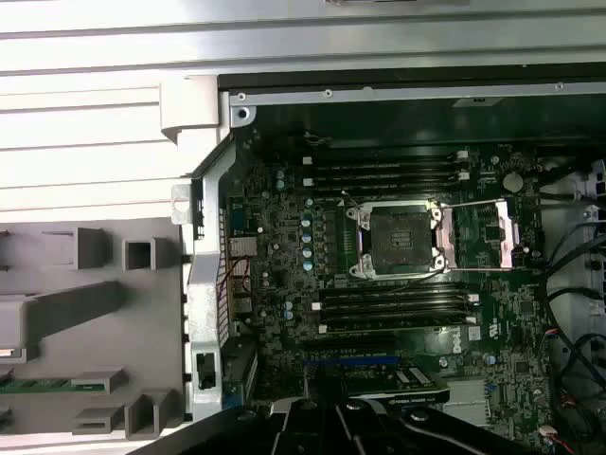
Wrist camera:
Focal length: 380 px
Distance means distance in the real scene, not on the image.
* **the point at (449, 237) → the point at (80, 336) length:** 0.374 metres
* **viewer distance to the point at (552, 236):** 0.383 metres
* **the point at (145, 287) observed depth:** 0.373 metres
